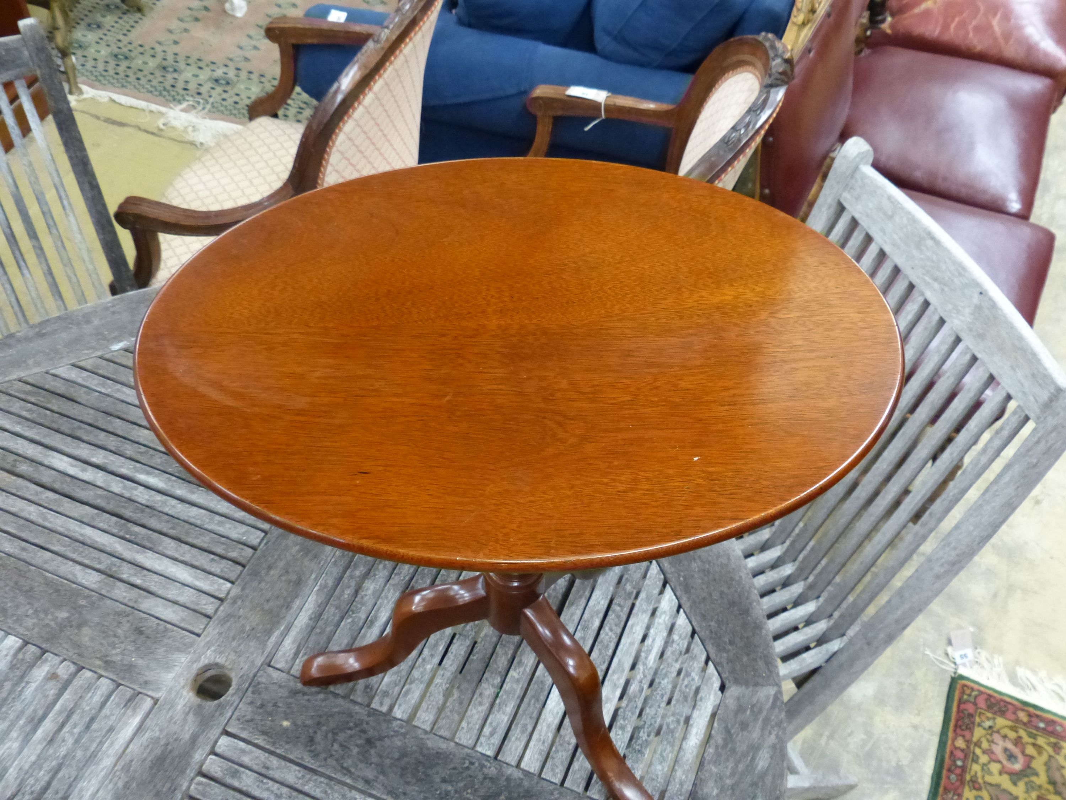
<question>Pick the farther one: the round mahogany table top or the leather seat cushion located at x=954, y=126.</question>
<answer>Between the round mahogany table top and the leather seat cushion located at x=954, y=126, the one lying at greater depth is the leather seat cushion.</answer>
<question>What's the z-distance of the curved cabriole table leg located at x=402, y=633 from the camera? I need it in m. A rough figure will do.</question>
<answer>The curved cabriole table leg located at x=402, y=633 sits 1.2m from the camera.</answer>
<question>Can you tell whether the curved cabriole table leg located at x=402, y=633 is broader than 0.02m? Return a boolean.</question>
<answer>true</answer>
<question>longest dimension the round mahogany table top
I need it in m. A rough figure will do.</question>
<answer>End to end, the round mahogany table top spans about 0.7m.</answer>
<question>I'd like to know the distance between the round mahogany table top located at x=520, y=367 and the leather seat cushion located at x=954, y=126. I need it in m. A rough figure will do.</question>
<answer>distance from the round mahogany table top located at x=520, y=367 to the leather seat cushion located at x=954, y=126 is roughly 1.5m</answer>
